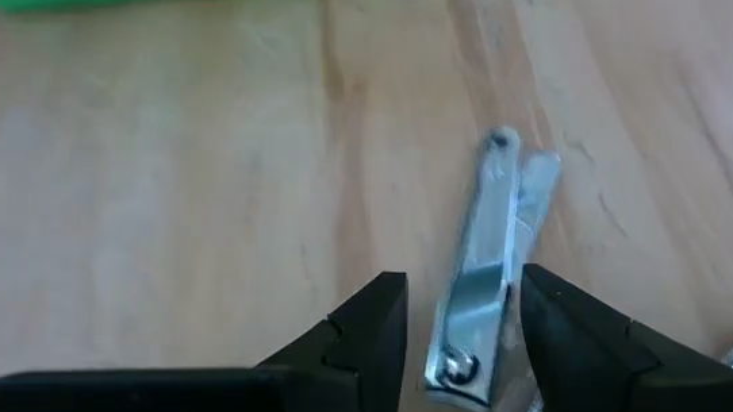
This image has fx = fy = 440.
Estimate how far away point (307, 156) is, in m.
0.141
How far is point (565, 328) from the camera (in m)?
0.079
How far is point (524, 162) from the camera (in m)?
0.139
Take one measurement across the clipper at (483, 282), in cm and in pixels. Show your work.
Physical size ≈ 7.4 cm
Endpoints: (448, 402), (521, 157)
Apparent size = sqrt((521 - 448)^2 + (402 - 157)^2) = 256 px
